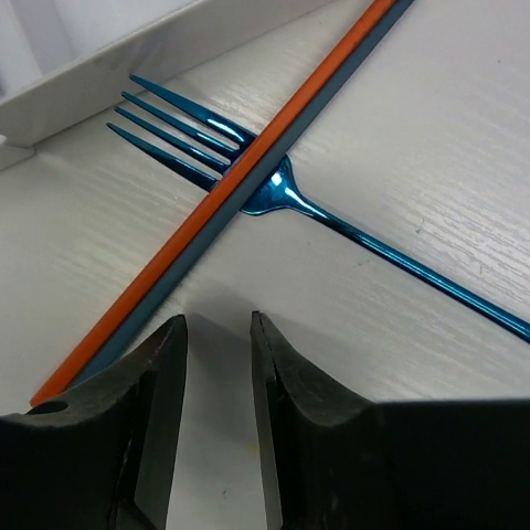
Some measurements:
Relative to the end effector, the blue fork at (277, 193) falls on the right.
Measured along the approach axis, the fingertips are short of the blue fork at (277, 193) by 1.1 inches.
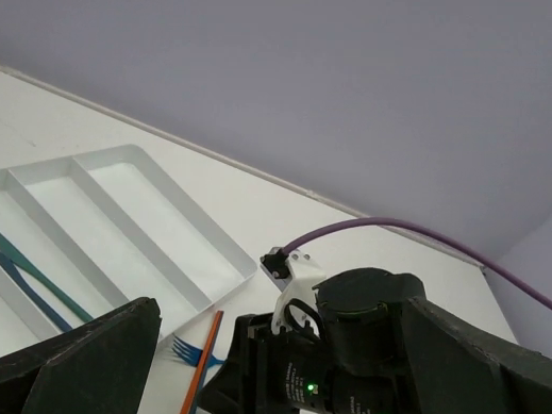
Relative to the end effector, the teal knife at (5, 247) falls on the left.
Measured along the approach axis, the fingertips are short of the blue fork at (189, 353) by 5.1 inches.
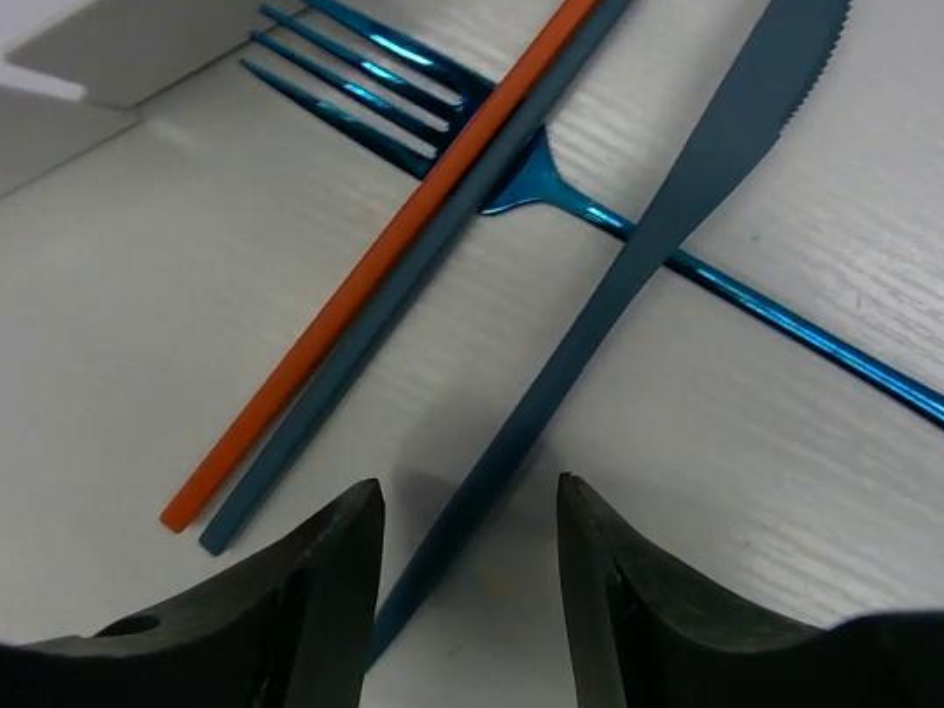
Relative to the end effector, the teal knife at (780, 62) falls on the right.
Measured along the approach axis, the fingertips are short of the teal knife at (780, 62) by 1.8 inches.
